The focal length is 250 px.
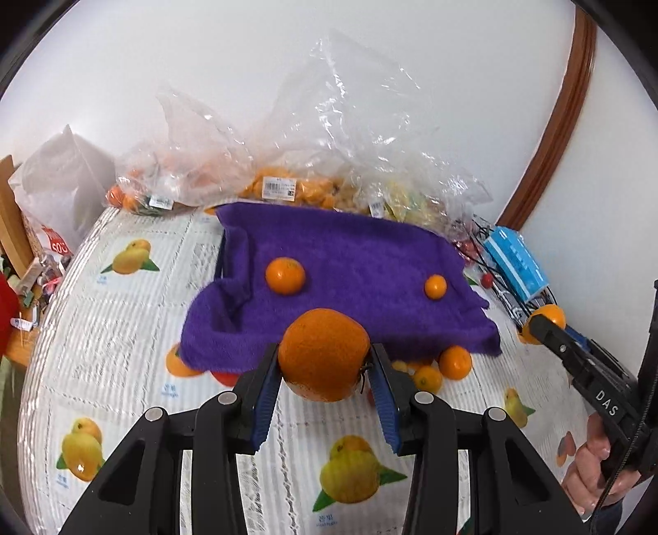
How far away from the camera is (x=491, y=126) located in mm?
403

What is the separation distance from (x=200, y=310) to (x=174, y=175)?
22.2 cm

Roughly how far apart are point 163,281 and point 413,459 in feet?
1.050

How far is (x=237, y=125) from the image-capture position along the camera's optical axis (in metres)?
0.378

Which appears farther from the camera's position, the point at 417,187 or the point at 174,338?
the point at 417,187

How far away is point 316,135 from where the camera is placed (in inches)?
8.66

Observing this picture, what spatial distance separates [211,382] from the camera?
0.641 ft

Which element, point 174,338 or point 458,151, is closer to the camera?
point 174,338

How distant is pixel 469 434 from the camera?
0.059 metres

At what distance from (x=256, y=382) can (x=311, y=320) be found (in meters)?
0.034

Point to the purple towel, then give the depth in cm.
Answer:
[350,263], 33.6 cm

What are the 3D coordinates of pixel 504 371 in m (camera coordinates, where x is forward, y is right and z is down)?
(0.279, 0.256, 0.122)

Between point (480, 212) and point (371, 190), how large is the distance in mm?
439

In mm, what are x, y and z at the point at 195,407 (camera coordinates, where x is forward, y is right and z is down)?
(177, -108, 103)

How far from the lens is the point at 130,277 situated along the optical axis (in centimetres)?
23.6

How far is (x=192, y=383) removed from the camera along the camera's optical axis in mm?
189

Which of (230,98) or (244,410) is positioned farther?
(230,98)

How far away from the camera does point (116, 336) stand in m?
0.189
